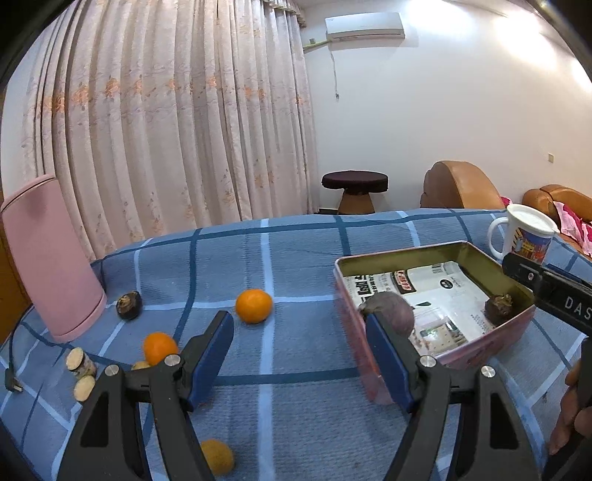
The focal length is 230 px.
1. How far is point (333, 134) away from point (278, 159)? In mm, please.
855 mm
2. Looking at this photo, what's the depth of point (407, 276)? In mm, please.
269 mm
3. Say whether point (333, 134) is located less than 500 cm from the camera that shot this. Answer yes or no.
yes
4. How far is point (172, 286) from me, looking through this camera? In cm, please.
28 cm
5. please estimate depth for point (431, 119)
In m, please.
1.72 m
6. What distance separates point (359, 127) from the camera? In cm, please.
211 cm
